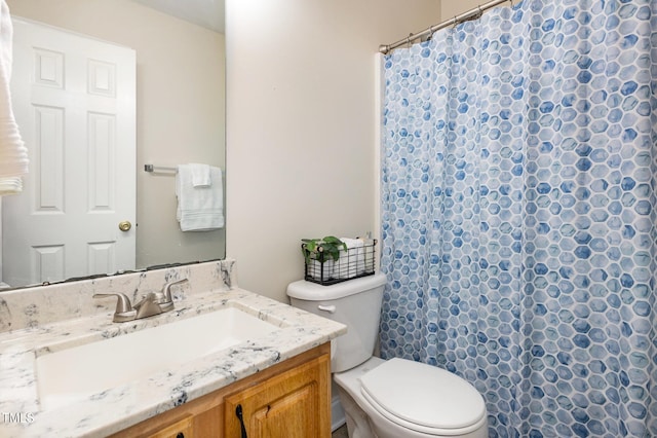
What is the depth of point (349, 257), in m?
1.537
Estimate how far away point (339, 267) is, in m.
1.500
